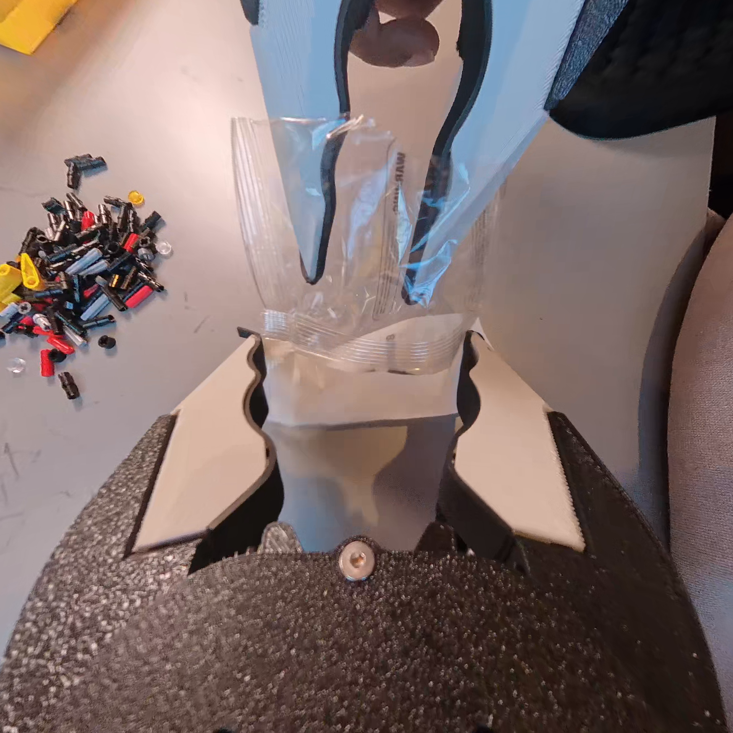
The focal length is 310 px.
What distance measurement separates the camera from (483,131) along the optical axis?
0.271 feet

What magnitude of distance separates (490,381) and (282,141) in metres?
0.095

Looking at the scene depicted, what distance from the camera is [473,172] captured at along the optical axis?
0.289 feet

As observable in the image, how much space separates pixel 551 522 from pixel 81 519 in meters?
0.098

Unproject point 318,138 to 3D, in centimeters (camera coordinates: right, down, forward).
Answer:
(-1.3, -6.2, 8.3)

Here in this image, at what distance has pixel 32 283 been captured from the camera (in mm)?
180

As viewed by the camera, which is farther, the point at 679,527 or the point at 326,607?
the point at 679,527

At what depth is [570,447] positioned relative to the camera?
79 millimetres

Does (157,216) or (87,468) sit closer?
(87,468)

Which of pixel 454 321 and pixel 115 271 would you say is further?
pixel 115 271

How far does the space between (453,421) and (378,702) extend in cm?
13.2

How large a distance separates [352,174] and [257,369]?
6.8cm

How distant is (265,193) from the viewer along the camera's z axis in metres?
0.102

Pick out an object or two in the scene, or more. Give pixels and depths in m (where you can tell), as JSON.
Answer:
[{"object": "grey table", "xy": [158, 118], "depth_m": 0.214}, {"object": "clear plastic bag", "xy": [357, 246]}]

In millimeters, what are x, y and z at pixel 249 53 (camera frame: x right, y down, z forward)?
(-85, -227, 222)

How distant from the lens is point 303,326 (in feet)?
0.398

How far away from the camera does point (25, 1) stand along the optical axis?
21.1cm

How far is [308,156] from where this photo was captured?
0.281 feet
